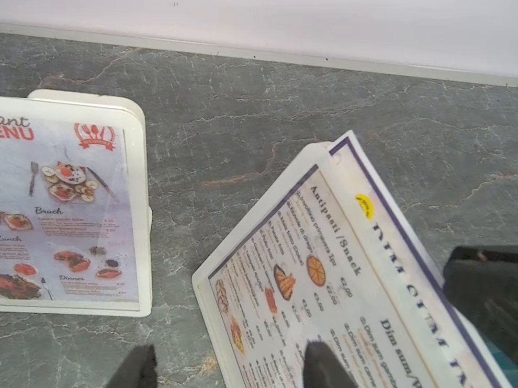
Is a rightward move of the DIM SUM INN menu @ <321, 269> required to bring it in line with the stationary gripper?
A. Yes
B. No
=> B. No
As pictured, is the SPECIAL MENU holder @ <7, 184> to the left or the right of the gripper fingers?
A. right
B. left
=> B. left
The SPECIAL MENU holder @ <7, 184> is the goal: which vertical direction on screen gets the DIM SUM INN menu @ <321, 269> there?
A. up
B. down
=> A. up
